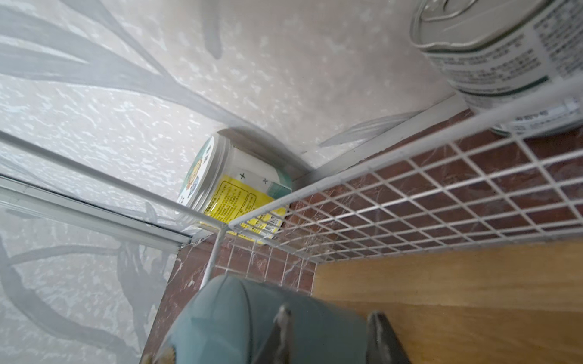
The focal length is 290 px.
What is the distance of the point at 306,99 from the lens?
23.6 centimetres

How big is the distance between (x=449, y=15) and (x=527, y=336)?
0.394 feet

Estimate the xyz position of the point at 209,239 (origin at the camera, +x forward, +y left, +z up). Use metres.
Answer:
(0.464, 0.119, -0.078)

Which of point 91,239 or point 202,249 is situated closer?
point 202,249

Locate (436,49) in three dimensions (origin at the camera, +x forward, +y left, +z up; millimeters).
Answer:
(112, -61, 52)

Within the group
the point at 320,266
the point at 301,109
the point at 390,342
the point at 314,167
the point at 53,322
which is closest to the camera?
the point at 390,342

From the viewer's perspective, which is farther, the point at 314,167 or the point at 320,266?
the point at 314,167

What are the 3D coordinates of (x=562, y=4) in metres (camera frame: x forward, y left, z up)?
(0.078, -0.086, 0.053)

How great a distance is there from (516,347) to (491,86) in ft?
0.300

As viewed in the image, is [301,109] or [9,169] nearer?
[301,109]

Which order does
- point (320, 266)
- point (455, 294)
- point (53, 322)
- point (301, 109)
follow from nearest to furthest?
point (455, 294), point (320, 266), point (301, 109), point (53, 322)

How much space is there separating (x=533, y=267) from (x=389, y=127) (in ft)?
0.521

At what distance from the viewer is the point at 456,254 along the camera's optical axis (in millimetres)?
126

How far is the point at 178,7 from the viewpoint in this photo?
0.195 metres

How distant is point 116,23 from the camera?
218 mm

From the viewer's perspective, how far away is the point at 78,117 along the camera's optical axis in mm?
331

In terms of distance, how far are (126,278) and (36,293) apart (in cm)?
11.3

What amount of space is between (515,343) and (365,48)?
0.166 meters

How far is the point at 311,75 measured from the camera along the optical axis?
215 mm

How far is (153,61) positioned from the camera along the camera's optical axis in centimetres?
24.2

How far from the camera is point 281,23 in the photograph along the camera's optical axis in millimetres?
186

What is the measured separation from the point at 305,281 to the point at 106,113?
0.830 feet

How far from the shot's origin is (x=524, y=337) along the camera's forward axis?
0.096 meters
